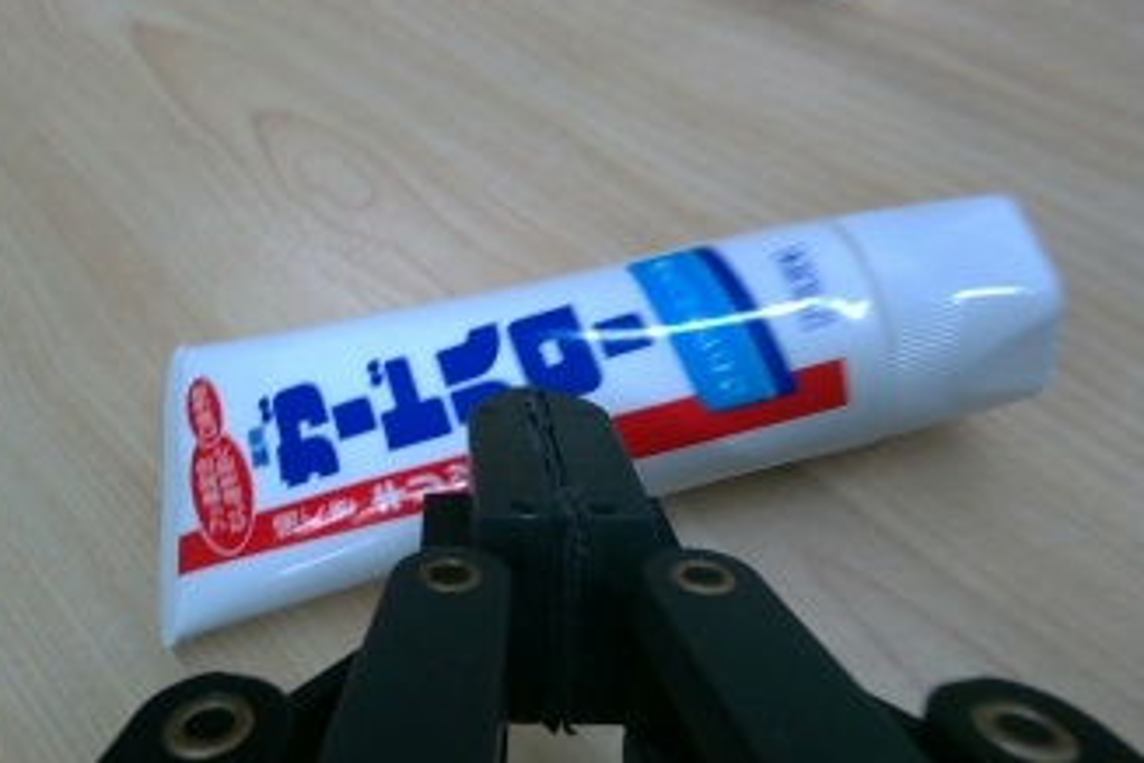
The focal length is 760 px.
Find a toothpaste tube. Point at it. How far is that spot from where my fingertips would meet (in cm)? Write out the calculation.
Where the fingertips would meet: pixel (527, 446), depth ≈ 11.2 cm
Toothpaste tube: pixel (704, 379), depth ≈ 12.1 cm
Ahead = object depth - fingertip depth = 12.1 - 11.2 = 0.9 cm
Right of the fingertips ≈ 2.9 cm
Down from the fingertips ≈ -1.0 cm
Distance = √(ahead² + right² + down²) = √(0.9² + 2.9² + (-1.0)²) = 3.2 cm
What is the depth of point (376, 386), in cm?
13.0
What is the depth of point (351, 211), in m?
0.179
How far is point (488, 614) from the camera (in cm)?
6.5
